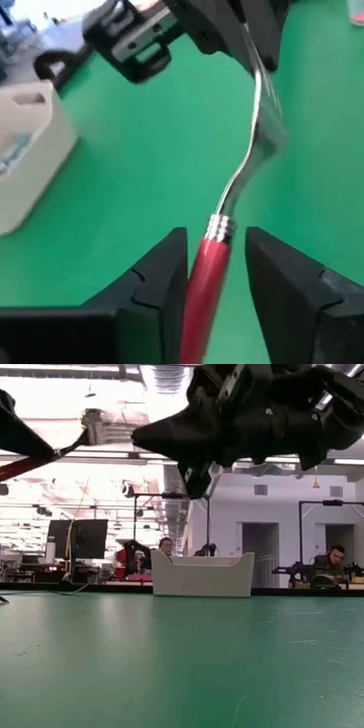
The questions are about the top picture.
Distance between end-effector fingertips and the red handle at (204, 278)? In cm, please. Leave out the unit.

1.5

